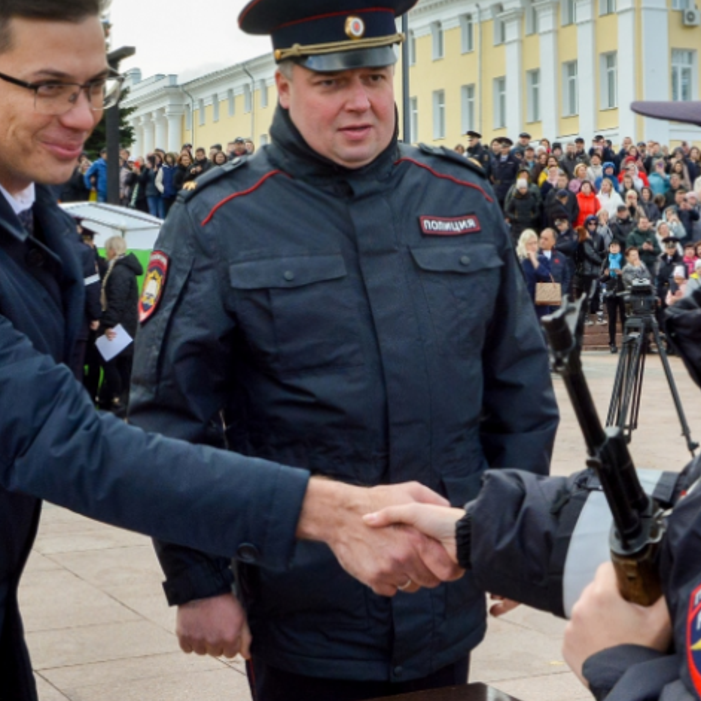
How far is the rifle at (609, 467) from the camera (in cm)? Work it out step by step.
Edge pixels: (579, 299), (658, 599)
Physical size ~ 33.3 cm
Size in pixels = sqrt((658 - 579)**2 + (599 - 299)**2) = 310 px
Focal length ~ 1410 px
Depth = focal length * physical size / size in pixels = 1410 * 33.3 / 310 = 151.5 cm
